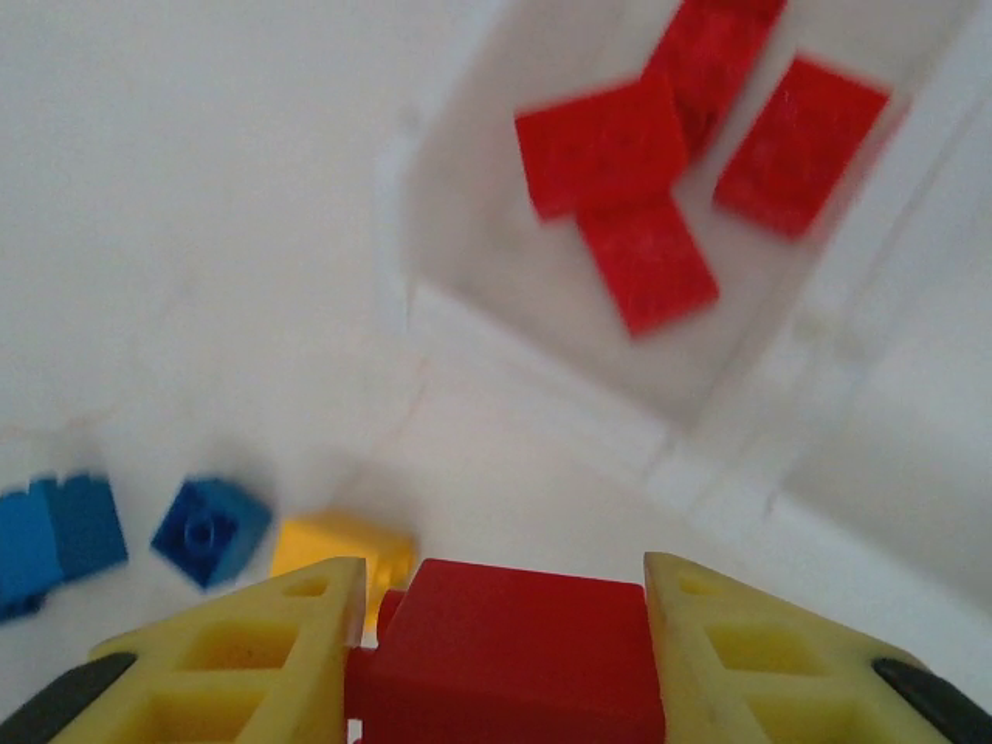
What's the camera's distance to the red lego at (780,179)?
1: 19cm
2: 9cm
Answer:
1
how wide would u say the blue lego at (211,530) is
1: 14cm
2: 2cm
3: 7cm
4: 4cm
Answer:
4
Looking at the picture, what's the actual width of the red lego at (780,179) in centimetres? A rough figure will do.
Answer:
3cm
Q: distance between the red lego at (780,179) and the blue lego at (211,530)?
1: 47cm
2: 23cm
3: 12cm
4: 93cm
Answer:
2
